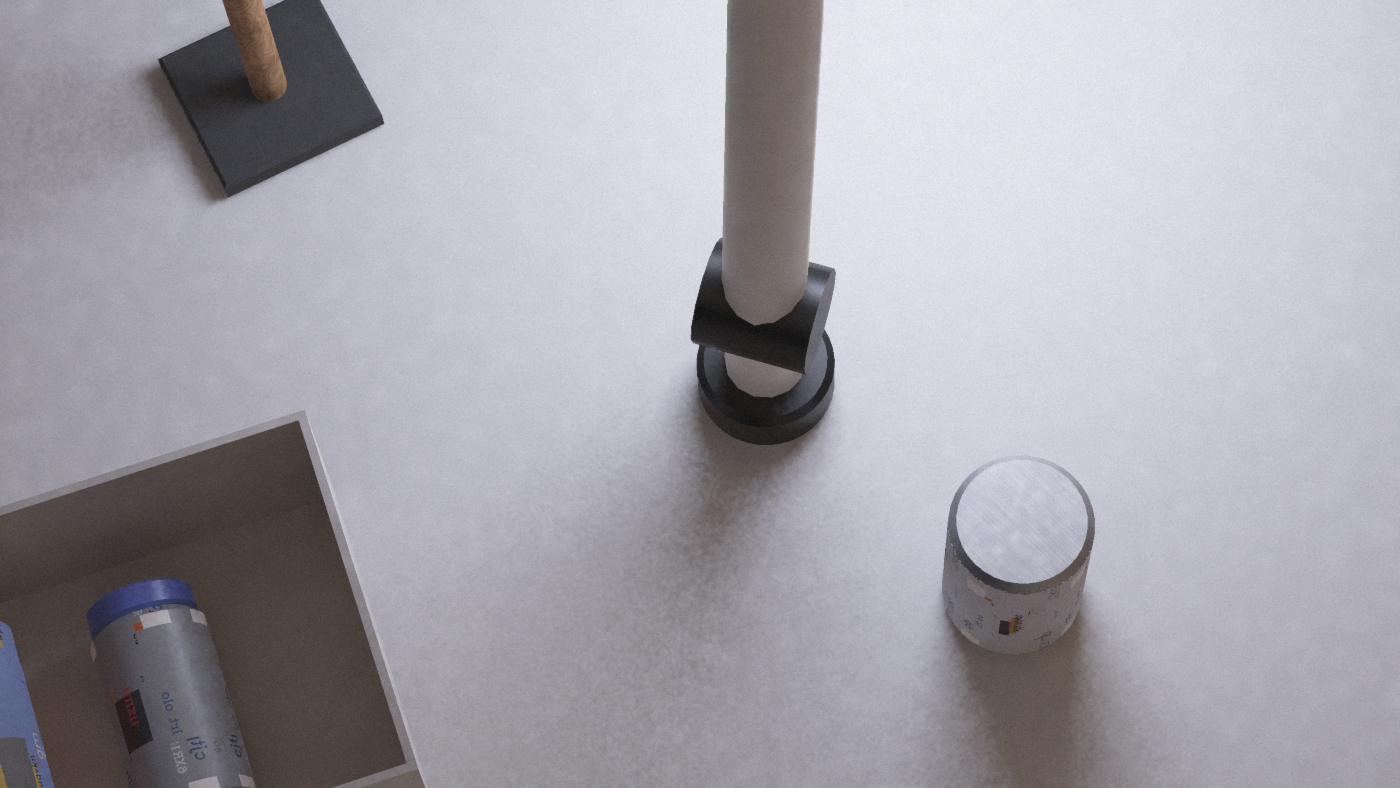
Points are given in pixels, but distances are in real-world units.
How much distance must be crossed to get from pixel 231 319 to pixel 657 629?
29.7 cm

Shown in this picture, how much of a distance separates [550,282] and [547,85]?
4.75 inches

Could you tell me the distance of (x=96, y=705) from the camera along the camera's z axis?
1942mm

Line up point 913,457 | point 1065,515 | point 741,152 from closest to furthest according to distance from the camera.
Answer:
point 741,152
point 1065,515
point 913,457

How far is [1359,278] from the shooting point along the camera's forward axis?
201.3 centimetres

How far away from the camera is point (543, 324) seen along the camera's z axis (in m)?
2.017

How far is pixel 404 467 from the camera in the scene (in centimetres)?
198.9

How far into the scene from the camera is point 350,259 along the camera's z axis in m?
2.035

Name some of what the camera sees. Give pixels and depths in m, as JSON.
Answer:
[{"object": "can", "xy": [1017, 554], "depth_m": 1.844}]

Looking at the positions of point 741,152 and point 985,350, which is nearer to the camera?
point 741,152

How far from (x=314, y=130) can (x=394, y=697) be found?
38.2 centimetres

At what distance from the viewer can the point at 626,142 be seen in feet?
6.746

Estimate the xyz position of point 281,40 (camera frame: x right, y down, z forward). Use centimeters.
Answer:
(-23.6, -19.9, 206.9)

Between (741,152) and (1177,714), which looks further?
(1177,714)

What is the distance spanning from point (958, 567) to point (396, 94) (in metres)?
0.449

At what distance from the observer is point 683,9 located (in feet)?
6.843

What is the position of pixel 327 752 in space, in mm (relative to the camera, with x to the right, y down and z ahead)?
(-195, 188, 1929)

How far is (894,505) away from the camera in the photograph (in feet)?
6.472
